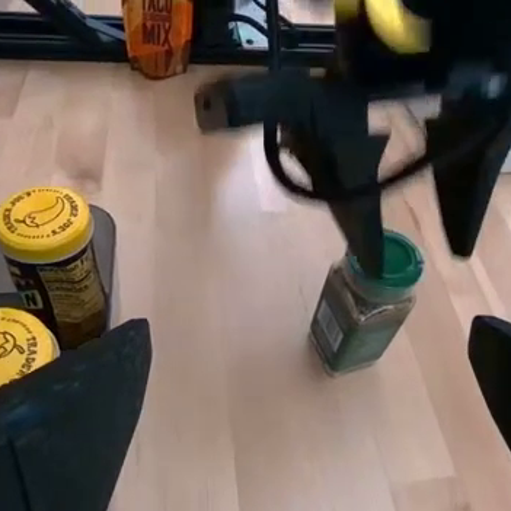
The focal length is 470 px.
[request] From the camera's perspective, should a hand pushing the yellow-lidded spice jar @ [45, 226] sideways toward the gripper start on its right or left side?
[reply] left
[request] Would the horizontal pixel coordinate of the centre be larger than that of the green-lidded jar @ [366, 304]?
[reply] no
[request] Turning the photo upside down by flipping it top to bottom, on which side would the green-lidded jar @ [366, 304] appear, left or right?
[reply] right
